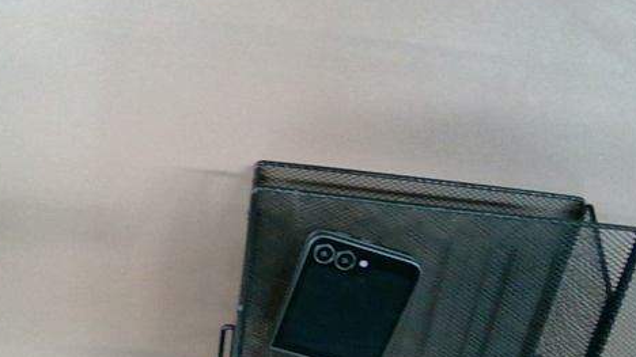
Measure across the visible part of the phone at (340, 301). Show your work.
Real span ≈ 7.1 cm
Edges: (291, 284), (397, 322)
Span in pixels = √((397 - 291)² + (322 - 284)²) = 113 px
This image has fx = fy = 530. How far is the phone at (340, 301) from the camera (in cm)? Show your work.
Depth = focal length × real span / span in pixels = 530 × 7.1 / 113 = 33.3 cm
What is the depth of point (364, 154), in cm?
37.4
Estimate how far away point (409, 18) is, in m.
0.343
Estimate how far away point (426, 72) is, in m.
0.355
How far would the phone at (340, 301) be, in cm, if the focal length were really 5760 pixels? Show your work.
Depth = focal length × real span / span in pixels = 5760 × 7.1 / 113 = 361.9 cm
